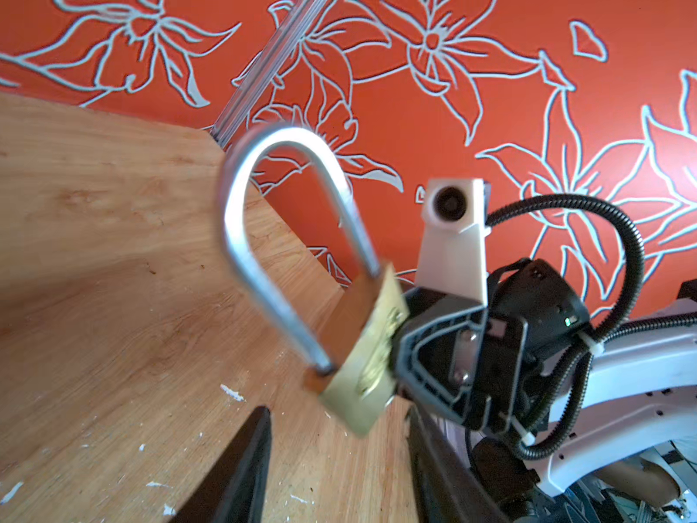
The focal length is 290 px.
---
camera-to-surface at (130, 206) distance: 35.5 centimetres
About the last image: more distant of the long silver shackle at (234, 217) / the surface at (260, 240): the surface at (260, 240)
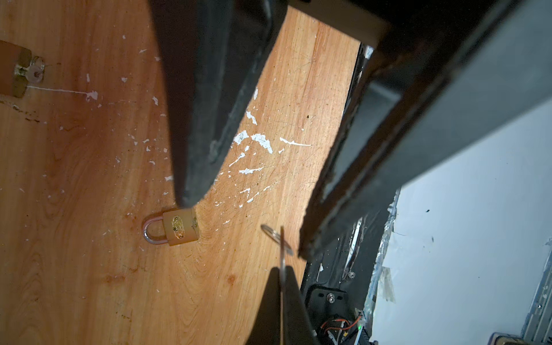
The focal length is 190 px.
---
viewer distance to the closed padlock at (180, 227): 27.4 centimetres
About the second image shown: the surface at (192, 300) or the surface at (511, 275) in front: the surface at (192, 300)
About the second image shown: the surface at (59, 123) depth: 25.5 centimetres
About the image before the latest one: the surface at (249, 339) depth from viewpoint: 37.0 centimetres
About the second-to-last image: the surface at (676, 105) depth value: 52.1 centimetres
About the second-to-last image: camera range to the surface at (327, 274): 64.8 centimetres
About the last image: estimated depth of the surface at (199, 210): 29.2 centimetres
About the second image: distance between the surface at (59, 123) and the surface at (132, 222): 15.2 centimetres
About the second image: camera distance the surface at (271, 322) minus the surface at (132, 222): -21.8 centimetres
